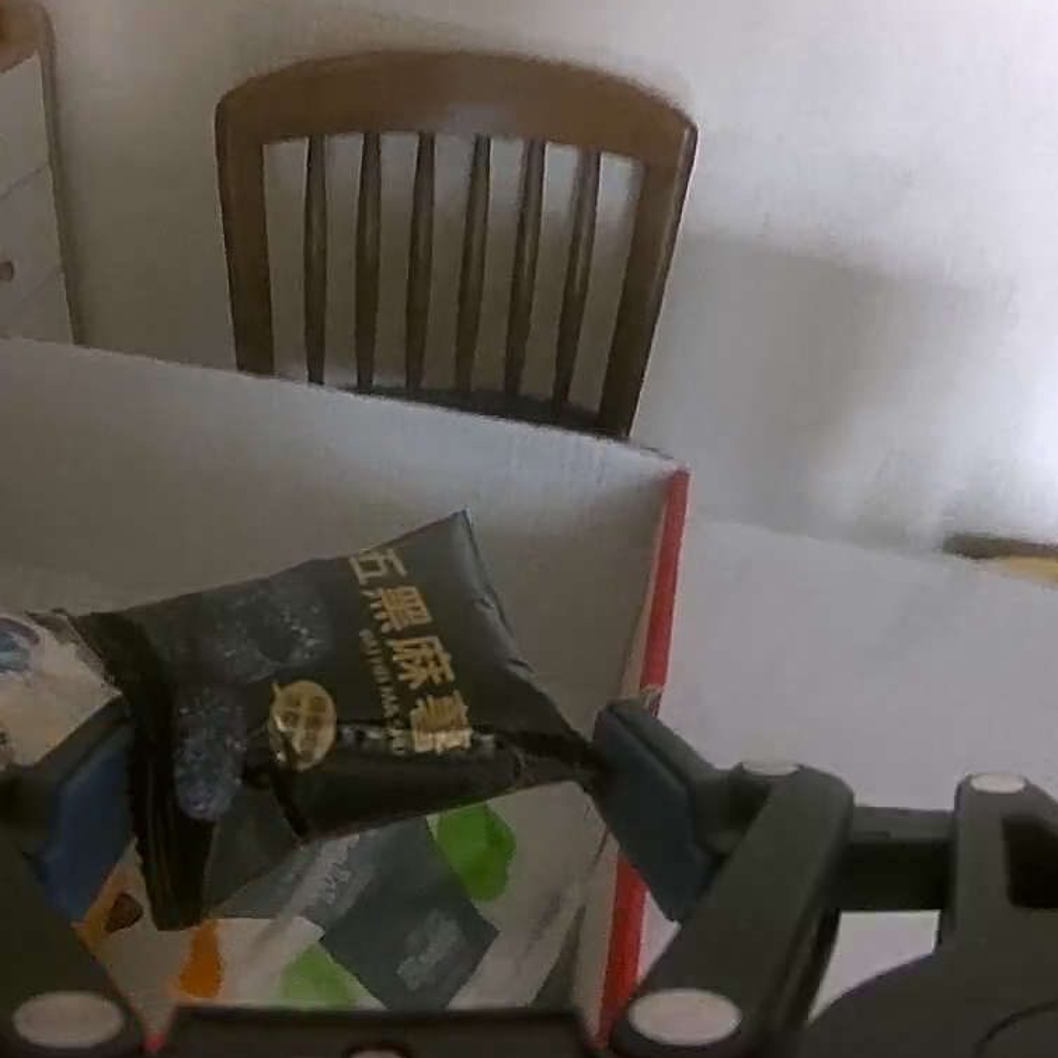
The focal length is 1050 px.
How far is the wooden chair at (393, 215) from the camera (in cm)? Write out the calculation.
True span ≈ 44.8 cm
Opposite edges: (216, 183), (669, 265)
Span in the image = √((669 − 216)² + (265 − 183)²) = 460 px
Distance = focal length × true span / span in the image = 1050 × 44.8 / 460 = 102.3 cm
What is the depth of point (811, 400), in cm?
112.9
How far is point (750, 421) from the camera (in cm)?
116.2
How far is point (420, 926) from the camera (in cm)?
25.5
